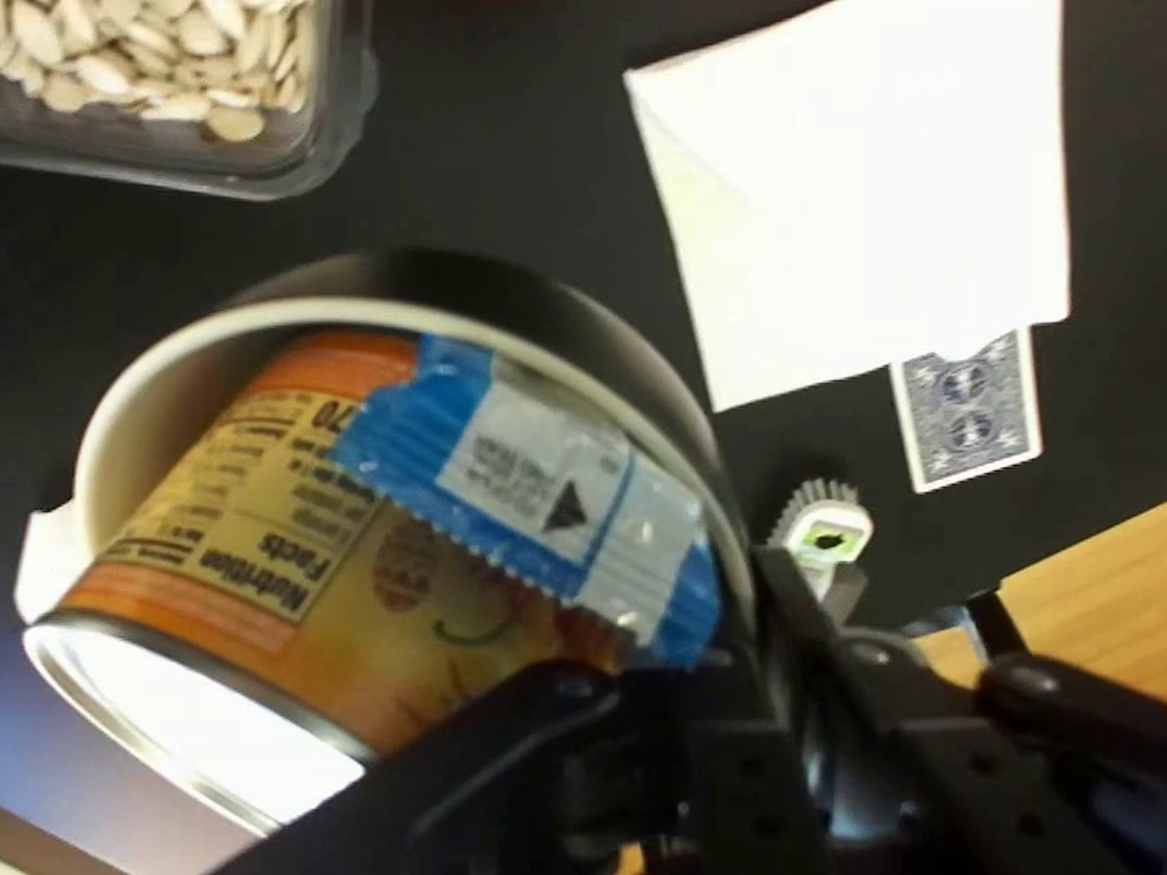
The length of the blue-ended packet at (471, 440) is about 0.054 meters.
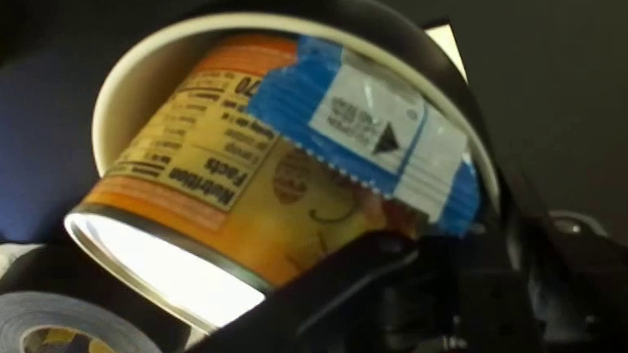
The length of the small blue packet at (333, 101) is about 0.054 meters.
